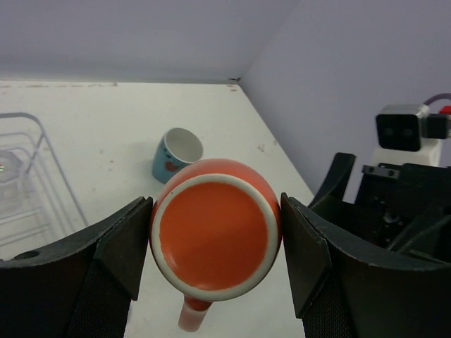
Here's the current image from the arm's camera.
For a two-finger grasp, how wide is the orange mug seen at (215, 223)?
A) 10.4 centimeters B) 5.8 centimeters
B

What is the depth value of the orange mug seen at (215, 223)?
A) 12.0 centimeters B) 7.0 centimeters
A

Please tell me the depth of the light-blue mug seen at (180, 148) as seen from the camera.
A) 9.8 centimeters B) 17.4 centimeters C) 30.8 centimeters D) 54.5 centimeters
D

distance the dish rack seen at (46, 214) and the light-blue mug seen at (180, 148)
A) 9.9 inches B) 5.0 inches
A

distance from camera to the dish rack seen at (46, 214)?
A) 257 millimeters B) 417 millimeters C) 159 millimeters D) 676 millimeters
B

